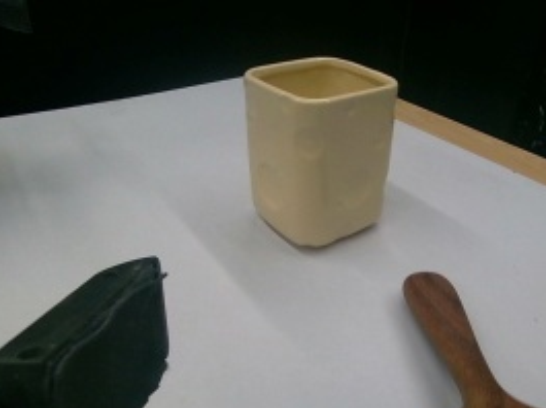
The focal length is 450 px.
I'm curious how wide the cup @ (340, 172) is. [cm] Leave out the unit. 9.4
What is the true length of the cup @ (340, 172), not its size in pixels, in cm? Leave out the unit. 13.7
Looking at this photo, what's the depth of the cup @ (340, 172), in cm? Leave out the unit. 28.8
